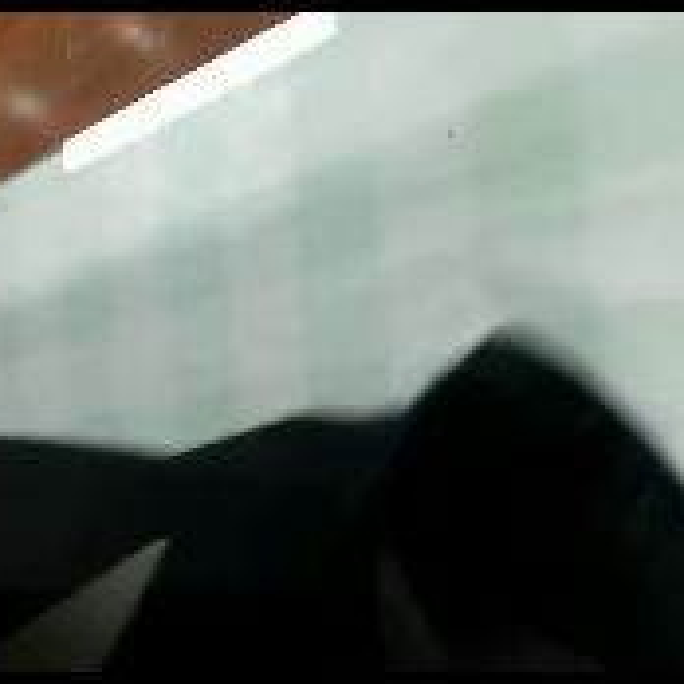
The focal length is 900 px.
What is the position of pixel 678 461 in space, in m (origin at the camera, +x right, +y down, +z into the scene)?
(0.099, 0.036, 0.274)

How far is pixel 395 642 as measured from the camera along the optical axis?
6.95 inches

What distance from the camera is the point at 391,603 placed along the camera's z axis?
181 millimetres

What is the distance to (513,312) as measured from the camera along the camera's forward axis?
0.309 m

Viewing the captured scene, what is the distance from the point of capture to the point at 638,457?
27.8 centimetres

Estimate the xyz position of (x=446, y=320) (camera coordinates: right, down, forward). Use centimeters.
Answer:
(3.7, -0.7, 32.3)

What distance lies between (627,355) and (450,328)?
6.2cm

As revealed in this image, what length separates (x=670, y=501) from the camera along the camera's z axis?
0.271 metres

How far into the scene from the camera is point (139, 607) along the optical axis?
0.518 ft

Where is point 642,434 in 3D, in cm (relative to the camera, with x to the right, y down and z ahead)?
(9.0, 2.8, 28.0)

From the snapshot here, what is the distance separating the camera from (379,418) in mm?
333

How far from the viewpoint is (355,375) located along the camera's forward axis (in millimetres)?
343

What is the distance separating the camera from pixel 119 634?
14.6cm
